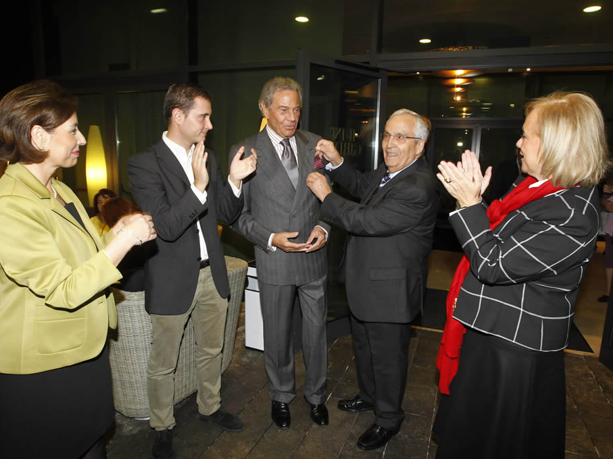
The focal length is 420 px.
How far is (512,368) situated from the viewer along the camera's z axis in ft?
5.45

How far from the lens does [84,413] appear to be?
1.59 m

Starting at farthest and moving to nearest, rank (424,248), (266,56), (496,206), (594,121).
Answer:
1. (266,56)
2. (424,248)
3. (496,206)
4. (594,121)

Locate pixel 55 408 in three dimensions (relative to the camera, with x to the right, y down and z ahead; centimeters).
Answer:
(-91, 65, 151)

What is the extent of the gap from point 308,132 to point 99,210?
2.62m

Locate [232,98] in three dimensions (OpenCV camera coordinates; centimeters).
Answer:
(-92, -161, 520)

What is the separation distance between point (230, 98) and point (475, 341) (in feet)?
14.2

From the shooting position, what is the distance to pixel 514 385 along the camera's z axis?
1.67 metres

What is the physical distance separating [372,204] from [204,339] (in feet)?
4.13

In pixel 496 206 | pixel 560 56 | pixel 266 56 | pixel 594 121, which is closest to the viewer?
pixel 594 121

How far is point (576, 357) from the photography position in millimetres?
3745

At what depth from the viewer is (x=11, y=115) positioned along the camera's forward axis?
4.52ft

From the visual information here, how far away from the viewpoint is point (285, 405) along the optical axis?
2666 mm

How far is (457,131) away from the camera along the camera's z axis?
31.2ft

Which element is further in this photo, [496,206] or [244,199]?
[244,199]

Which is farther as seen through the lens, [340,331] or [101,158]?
[101,158]

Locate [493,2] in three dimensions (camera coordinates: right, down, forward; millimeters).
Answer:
(1680, -2050, 3853)

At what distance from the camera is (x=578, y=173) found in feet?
4.92

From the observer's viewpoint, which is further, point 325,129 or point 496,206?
point 325,129

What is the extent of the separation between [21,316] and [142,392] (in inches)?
55.7

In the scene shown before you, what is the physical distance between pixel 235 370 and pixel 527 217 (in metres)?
2.51

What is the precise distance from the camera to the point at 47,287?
1.35m

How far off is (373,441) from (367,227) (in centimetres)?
126
